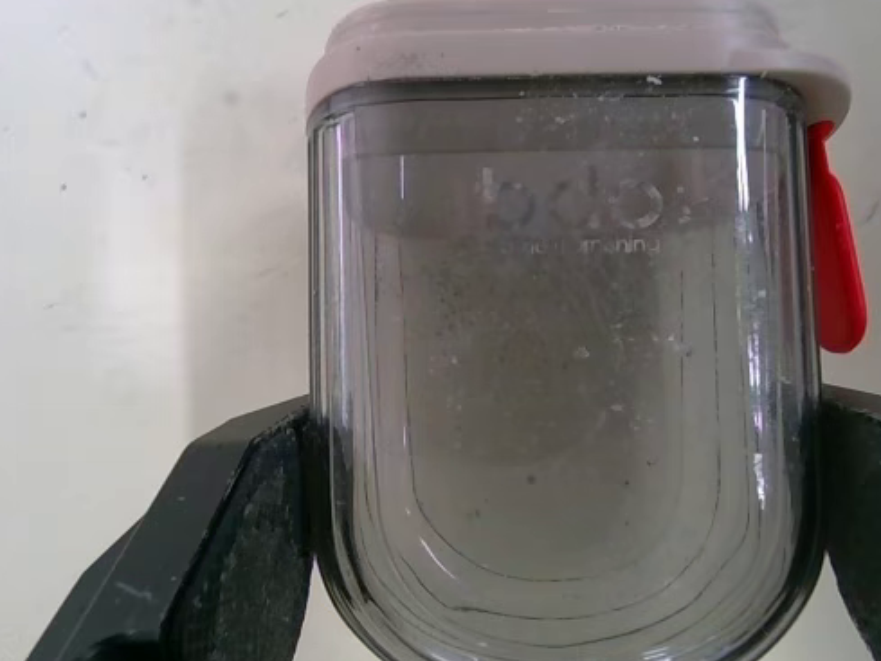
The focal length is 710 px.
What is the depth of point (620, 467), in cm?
8.7
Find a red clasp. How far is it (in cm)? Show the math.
Location: (835, 240)
Edge pixels: (827, 122), (845, 352)
Size in pixels = √((845 − 827)² + (352 − 122)²) = 231 px
Real size ≈ 3.2 cm
Distance = focal length × real size ÷ size in pixels = 710 × 3.2 ÷ 231 = 9.8 cm
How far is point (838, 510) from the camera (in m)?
0.09
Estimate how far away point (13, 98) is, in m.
0.14
